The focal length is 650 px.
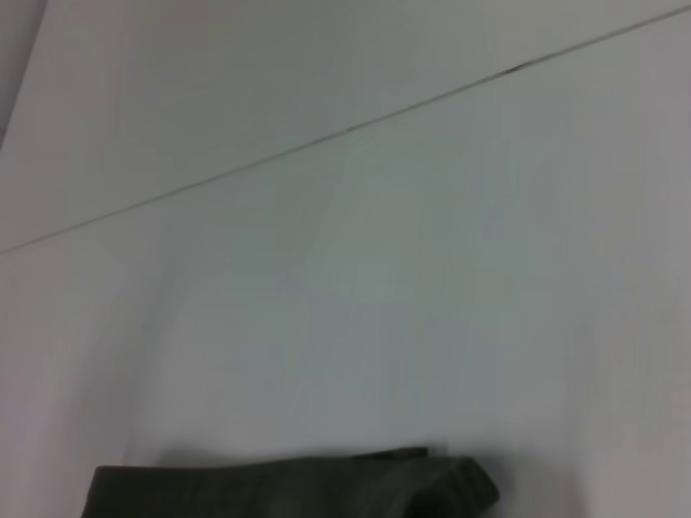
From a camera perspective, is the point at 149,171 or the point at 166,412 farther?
the point at 149,171

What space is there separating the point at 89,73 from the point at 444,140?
0.54 metres

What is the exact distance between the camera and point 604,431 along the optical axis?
0.26 metres

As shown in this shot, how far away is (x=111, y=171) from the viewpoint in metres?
0.63

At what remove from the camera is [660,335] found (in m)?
0.26

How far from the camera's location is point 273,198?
457mm

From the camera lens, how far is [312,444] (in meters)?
0.35

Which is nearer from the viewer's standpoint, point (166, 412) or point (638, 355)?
point (638, 355)

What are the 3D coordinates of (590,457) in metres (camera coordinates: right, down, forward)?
(0.095, 0.078, 0.263)

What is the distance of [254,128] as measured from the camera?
1.650ft

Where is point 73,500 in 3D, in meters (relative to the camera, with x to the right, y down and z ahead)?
(-0.199, 0.172, 0.473)

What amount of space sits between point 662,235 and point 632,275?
21 mm

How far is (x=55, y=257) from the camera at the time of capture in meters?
0.64

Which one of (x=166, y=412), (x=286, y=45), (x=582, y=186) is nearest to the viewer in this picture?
(x=582, y=186)

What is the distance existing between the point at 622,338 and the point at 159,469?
283 mm

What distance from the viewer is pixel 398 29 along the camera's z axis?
436mm

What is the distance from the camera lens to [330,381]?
1.187 ft

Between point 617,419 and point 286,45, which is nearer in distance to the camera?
point 617,419

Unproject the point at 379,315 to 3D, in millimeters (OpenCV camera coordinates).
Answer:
(15, 30, 357)

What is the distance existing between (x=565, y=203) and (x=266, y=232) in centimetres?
21.0

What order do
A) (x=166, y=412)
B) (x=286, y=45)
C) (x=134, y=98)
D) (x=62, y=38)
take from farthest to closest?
1. (x=62, y=38)
2. (x=134, y=98)
3. (x=286, y=45)
4. (x=166, y=412)

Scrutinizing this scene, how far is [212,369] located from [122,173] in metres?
0.27
